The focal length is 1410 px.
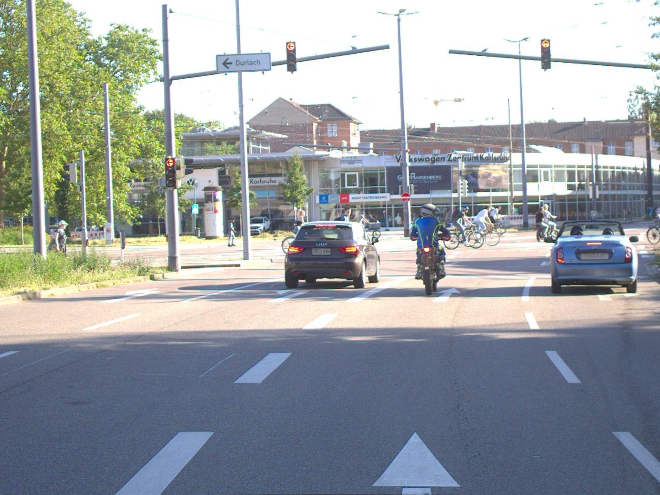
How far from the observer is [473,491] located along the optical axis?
7.97 meters

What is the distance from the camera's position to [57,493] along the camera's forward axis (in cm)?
803

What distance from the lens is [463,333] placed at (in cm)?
1860

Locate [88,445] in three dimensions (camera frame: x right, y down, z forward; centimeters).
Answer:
(-165, 135, 967)

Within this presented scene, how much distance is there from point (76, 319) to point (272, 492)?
13.5 meters

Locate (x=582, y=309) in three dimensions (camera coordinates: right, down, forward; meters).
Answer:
(4.08, 0.99, 22.81)

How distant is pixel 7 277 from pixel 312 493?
2199cm

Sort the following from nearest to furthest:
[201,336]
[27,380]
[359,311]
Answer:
[27,380], [201,336], [359,311]

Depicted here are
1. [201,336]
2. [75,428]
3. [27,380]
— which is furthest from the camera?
[201,336]

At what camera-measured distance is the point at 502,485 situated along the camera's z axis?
8189 millimetres

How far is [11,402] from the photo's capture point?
11942 millimetres

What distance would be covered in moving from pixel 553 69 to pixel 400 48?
4151mm

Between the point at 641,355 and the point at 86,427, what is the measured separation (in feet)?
23.8

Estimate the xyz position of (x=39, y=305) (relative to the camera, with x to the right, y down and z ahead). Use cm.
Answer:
(-502, 99, 2440)

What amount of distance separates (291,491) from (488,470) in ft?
4.40

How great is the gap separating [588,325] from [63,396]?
928 cm

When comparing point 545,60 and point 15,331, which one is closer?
point 15,331

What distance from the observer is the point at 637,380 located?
13353mm

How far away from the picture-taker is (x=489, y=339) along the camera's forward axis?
58.0 ft

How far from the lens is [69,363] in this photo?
15.0 meters

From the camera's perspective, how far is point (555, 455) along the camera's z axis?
30.2 ft

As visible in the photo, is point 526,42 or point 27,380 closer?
point 27,380
